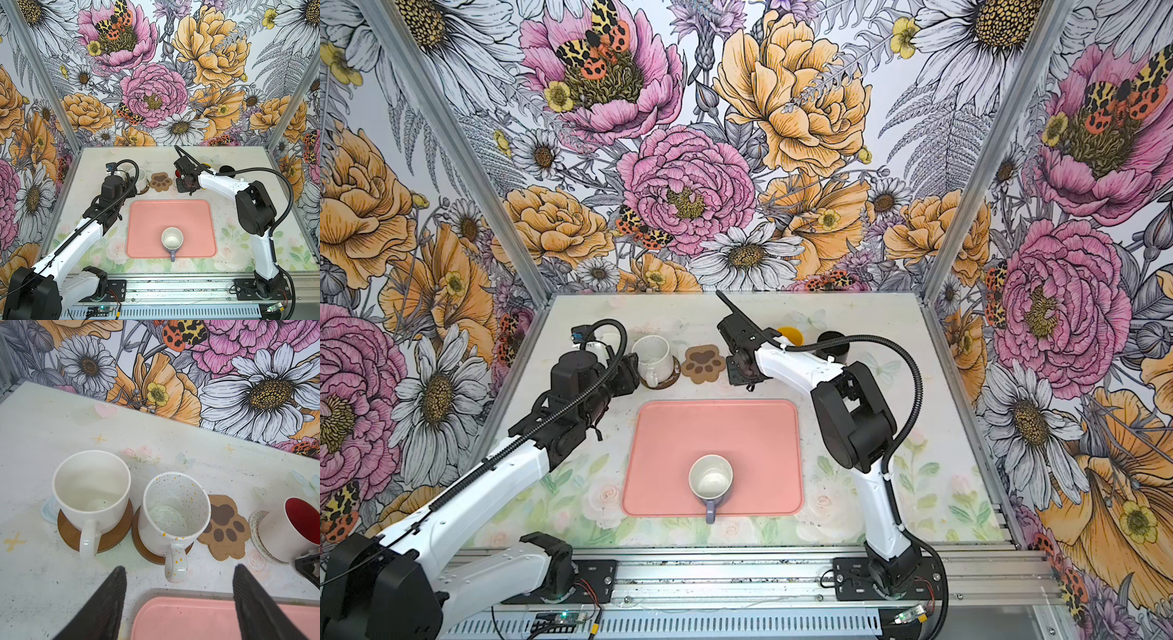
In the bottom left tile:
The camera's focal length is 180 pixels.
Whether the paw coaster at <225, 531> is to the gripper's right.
Yes.
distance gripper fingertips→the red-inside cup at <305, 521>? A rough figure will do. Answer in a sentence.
The separation between the fingertips and the red-inside cup at <305, 521> measures 331 millimeters.
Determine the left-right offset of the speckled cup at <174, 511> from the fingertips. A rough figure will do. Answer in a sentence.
Compared with the fingertips, the speckled cup at <174, 511> sits off to the side by 8 millimeters left.
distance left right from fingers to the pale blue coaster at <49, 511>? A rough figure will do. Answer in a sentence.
The lateral move that lines the hand up with the pale blue coaster at <49, 511> is 201 millimeters left.
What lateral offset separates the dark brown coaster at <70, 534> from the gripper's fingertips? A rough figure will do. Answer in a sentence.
Relative to the jaws, the side-to-side position of the dark brown coaster at <70, 534> is 157 millimeters left.
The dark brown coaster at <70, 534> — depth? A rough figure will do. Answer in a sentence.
The range from the camera to the dark brown coaster at <70, 534> is 260 millimeters.
